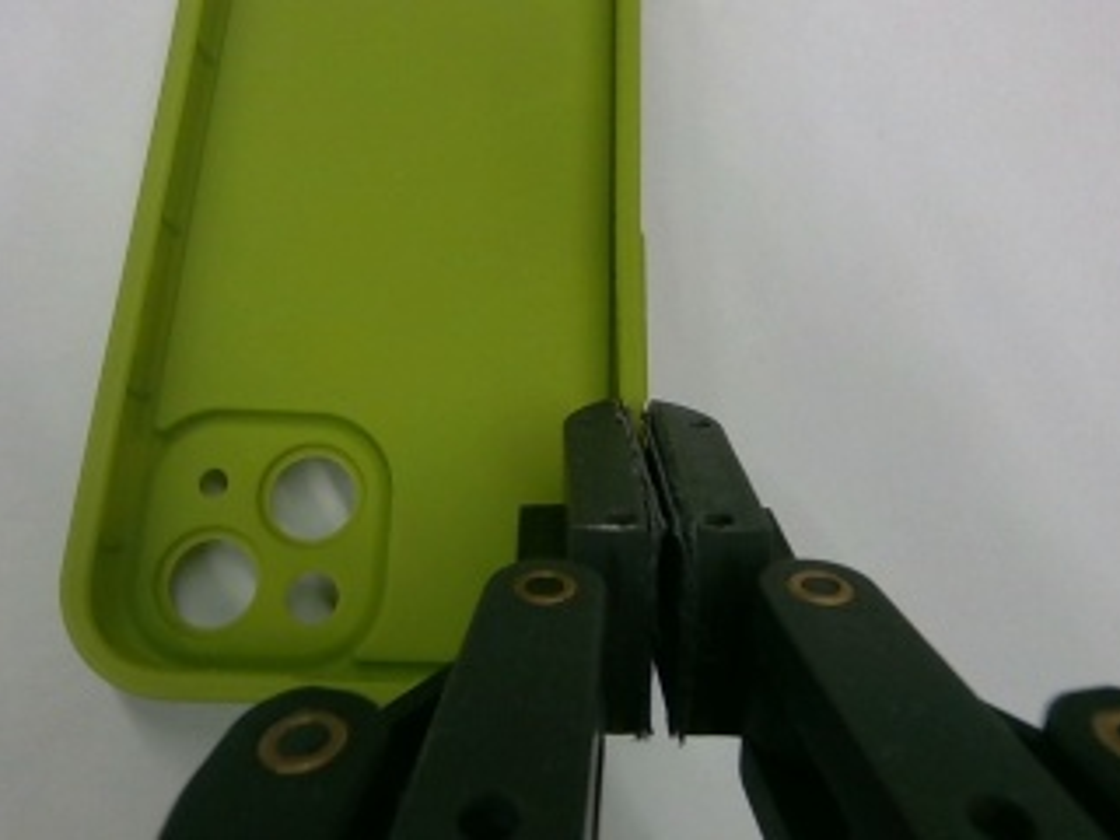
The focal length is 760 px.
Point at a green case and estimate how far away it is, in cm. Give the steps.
Location: (376, 316)
Edge pixels: (110, 349), (642, 349)
Size in pixels = 642 − 110 = 532 px
Actual size ≈ 7.2 cm
Depth = focal length × actual size / size in pixels = 760 × 7.2 / 532 = 10.3 cm
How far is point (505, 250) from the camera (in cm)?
11.9
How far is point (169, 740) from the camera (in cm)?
10.9
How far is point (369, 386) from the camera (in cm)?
10.9
